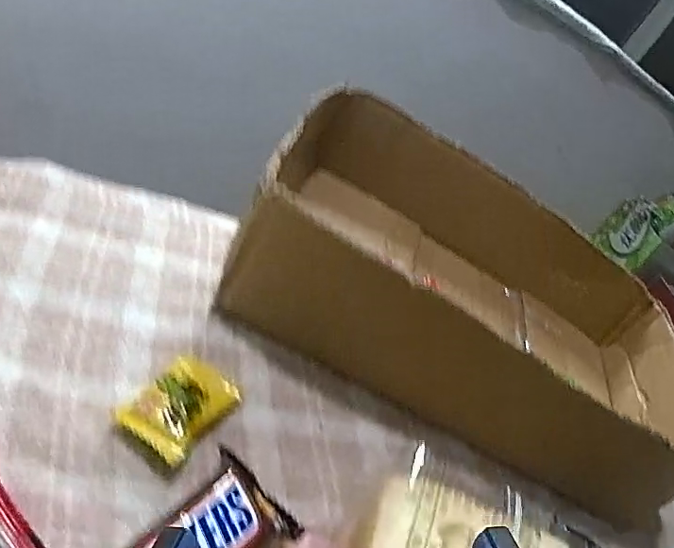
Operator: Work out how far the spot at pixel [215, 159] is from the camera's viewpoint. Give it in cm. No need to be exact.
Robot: Approx. 73 cm.
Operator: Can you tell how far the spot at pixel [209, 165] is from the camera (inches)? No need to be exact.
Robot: Approx. 29 in.
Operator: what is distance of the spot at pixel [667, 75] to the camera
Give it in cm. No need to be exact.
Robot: Approx. 161 cm.
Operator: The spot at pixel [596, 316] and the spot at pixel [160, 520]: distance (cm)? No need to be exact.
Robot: Approx. 33 cm.
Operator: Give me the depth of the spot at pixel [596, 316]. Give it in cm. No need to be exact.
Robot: Approx. 38 cm.
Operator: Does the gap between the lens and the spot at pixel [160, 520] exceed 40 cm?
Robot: No.
